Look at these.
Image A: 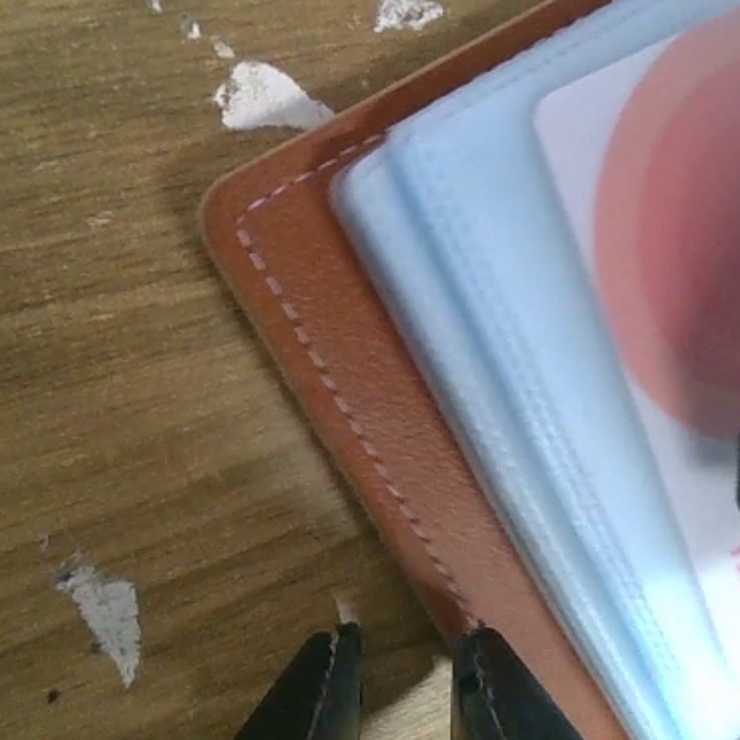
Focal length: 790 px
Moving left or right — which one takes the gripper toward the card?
right

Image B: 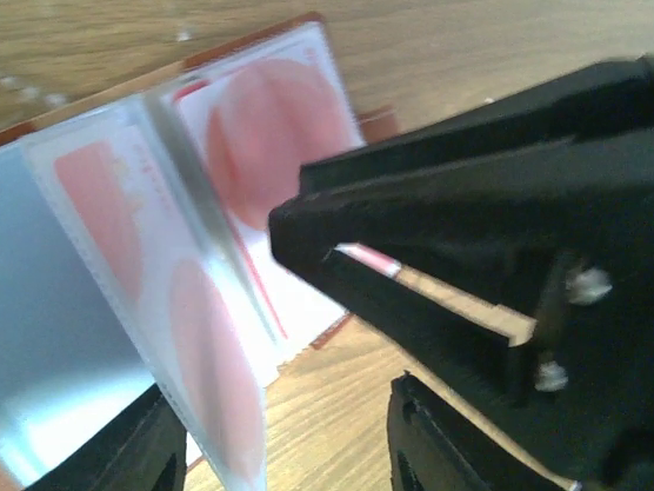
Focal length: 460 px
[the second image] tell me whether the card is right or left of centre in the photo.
left

